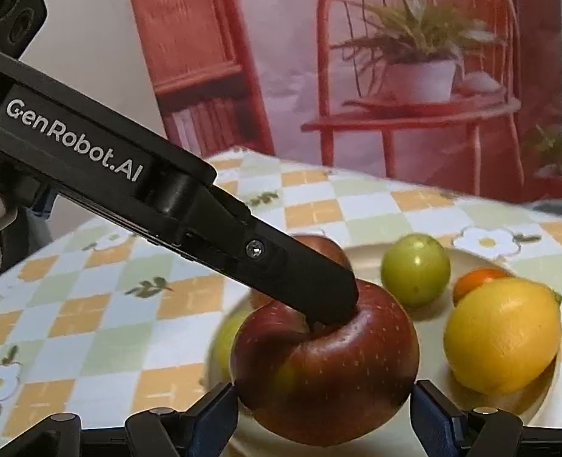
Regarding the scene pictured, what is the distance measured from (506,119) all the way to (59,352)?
904 mm

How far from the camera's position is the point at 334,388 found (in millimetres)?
118

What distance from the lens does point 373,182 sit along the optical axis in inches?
19.40

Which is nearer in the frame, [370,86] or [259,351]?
[259,351]

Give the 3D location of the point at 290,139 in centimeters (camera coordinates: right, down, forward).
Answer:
(1.8, -18.1, 90.5)

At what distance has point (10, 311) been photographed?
40.8 centimetres

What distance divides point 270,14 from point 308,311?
794 mm

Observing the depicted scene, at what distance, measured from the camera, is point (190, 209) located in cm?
9.8

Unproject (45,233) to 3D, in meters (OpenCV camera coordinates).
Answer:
(-0.773, -0.004, 1.346)

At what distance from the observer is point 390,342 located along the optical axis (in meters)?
0.12

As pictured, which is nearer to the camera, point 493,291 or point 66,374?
point 493,291

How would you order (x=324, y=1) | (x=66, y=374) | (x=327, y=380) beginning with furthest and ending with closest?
(x=324, y=1) → (x=66, y=374) → (x=327, y=380)

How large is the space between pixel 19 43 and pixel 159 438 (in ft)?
0.59

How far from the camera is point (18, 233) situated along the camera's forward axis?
3.865 feet

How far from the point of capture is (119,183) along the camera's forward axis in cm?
9.0

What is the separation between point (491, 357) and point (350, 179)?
0.35 meters

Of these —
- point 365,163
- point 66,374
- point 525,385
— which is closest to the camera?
point 525,385

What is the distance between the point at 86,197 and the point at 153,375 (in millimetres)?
226

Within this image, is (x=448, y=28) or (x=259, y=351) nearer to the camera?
(x=259, y=351)

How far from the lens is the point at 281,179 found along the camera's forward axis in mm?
551

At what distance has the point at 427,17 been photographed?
2.547ft

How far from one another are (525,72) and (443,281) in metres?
0.77

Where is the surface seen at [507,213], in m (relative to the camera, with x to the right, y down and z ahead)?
(0.208, -0.018, 0.381)
